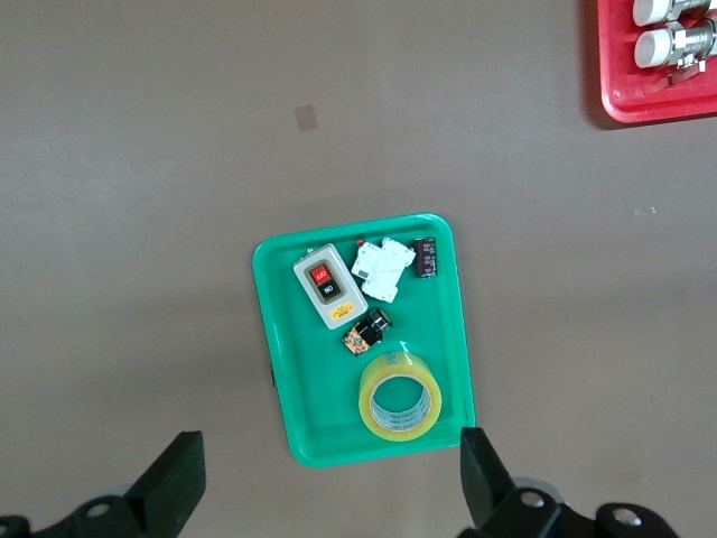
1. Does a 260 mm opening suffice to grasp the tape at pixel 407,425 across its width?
yes
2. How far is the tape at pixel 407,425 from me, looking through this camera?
591 mm
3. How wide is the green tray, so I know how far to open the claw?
263 mm
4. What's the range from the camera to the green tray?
616 mm
